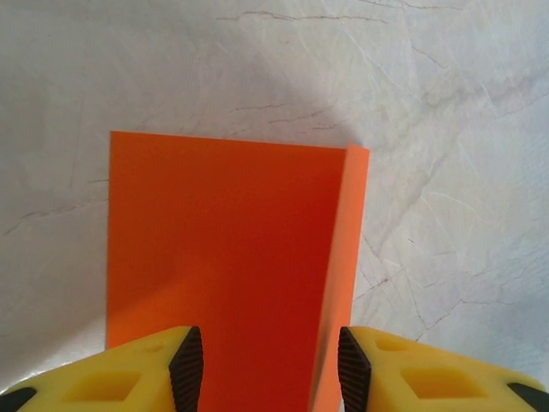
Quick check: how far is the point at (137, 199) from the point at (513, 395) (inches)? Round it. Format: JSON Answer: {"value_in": 3}
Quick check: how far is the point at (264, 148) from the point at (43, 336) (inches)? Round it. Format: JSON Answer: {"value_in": 3}
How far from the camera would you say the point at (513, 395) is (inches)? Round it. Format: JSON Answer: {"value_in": 2}
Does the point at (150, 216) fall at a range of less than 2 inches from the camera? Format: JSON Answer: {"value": false}
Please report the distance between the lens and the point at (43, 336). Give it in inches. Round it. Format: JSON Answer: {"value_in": 4}
